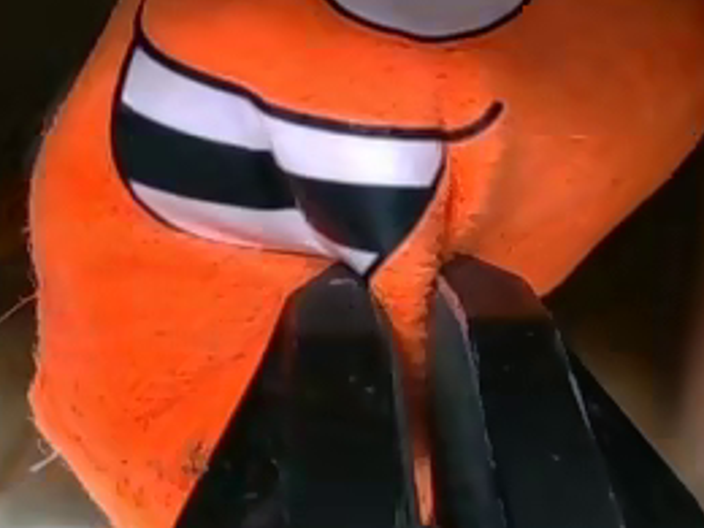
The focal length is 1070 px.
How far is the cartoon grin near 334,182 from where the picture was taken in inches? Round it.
4
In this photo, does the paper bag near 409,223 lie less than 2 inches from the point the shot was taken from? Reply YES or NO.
Not in view
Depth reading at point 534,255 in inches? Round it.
4
